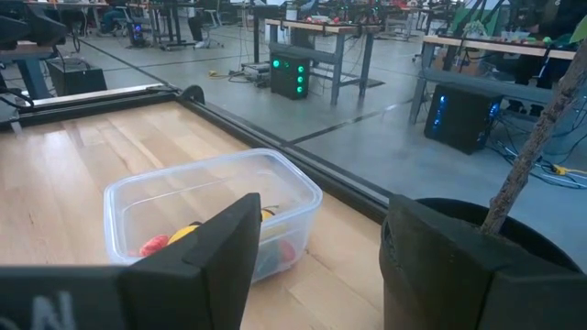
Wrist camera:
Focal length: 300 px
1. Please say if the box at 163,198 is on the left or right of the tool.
left
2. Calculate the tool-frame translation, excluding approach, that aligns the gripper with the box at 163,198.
left by 15.5 centimetres, down by 9.5 centimetres
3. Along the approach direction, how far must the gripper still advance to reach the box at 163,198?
19.8 centimetres
